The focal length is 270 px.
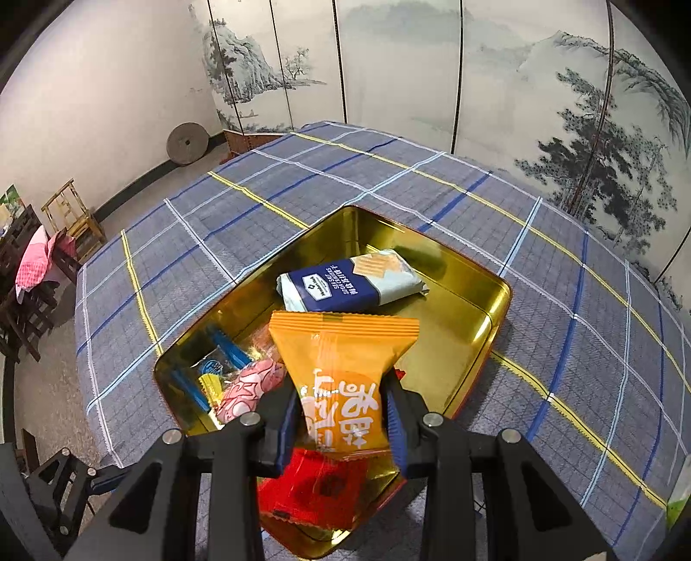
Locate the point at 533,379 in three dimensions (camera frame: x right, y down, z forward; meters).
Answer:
(0.166, 0.069, 0.177)

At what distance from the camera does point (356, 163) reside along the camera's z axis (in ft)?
1.34

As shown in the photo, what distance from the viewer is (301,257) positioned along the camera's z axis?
0.24 meters

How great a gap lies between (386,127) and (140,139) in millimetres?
2487

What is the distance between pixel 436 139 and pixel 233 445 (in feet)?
3.59

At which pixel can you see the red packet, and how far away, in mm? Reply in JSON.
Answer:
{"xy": [317, 487], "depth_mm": 116}

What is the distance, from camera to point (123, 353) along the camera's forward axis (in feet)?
0.73

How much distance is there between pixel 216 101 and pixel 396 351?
2.33m

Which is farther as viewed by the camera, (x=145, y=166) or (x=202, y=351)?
(x=145, y=166)

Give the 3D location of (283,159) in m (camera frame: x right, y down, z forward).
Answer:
(-0.107, -0.263, 0.446)

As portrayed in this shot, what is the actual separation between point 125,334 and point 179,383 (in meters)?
0.14

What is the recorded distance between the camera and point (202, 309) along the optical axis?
9.77 inches

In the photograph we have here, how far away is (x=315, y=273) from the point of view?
0.22 metres

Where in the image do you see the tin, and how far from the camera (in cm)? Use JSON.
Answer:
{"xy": [497, 302], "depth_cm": 19.2}

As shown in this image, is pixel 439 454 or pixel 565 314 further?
pixel 565 314

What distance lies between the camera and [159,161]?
6.722 ft

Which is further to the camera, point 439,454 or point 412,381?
point 412,381

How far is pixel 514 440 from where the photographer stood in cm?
6.1

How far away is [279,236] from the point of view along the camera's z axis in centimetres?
30.6

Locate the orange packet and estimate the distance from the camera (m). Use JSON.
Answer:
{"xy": [343, 379], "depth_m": 0.093}
